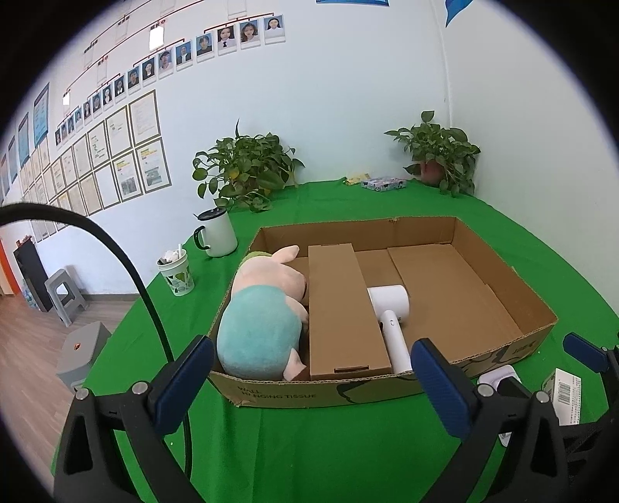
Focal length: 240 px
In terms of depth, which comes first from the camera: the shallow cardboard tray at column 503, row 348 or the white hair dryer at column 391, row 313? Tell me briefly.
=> The shallow cardboard tray, by the look of it.
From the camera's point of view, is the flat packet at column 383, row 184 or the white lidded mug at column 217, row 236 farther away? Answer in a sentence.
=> The flat packet lies farther out.
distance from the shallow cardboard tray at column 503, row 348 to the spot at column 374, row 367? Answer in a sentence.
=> I'd say 0.167 m.
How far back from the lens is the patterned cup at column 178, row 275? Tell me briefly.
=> 0.437 m or so.
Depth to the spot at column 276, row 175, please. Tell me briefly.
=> Somewhere near 1.039 m.
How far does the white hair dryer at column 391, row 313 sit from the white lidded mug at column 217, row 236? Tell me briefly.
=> Around 0.445 m, point to point.
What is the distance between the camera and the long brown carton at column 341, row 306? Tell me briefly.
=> Roughly 0.291 m.
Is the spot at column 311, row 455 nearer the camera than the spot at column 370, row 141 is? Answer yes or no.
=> Yes.
